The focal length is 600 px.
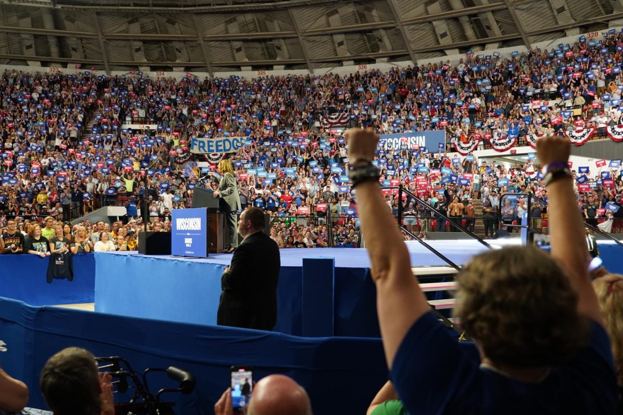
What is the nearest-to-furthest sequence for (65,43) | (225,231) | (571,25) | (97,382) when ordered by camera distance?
(97,382) → (225,231) → (571,25) → (65,43)

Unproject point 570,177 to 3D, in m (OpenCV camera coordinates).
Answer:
(0.64, -0.07, 1.49)

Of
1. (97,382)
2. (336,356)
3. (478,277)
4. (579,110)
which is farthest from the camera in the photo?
(579,110)

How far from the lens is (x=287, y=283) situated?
651 centimetres

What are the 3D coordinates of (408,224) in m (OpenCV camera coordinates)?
(2.64, 0.46, 16.25)

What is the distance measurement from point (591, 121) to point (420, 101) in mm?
9033

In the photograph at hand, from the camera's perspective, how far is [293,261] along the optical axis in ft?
25.1

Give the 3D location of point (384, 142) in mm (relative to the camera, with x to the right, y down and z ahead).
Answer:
(3291, -2922, 27049)

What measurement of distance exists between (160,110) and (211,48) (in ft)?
18.5

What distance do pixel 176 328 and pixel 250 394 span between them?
2.36 m

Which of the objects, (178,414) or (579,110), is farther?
(579,110)

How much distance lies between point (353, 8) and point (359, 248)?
77.8 feet

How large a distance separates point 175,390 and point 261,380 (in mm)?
1708

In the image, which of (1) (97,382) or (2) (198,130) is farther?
(2) (198,130)

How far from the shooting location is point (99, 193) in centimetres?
2353

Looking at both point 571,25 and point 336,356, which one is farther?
point 571,25

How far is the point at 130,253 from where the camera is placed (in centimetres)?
1014

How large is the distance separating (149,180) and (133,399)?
71.6 ft

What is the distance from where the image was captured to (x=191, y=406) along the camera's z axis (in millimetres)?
4008

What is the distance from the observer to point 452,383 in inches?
45.1

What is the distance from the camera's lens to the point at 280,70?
36329 mm

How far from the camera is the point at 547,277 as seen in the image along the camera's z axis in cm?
117

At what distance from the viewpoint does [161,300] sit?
8.30 metres
